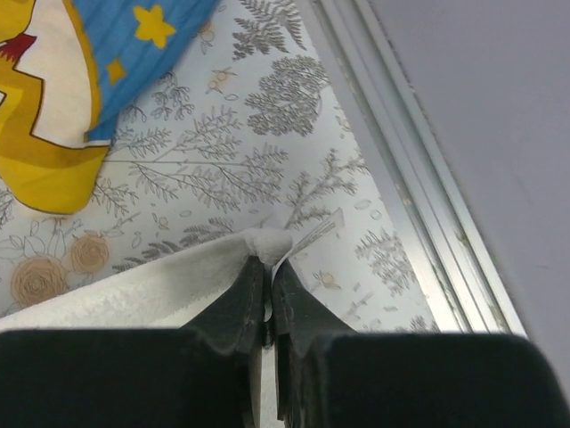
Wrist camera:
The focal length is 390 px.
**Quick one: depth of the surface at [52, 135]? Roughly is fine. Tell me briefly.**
Around 225 mm.

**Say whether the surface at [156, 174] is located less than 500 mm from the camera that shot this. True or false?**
true

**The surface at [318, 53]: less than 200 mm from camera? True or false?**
false

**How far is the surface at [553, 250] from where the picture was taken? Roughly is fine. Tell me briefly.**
Around 244 mm.

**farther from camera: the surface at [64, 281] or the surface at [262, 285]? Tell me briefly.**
Farther: the surface at [64, 281]

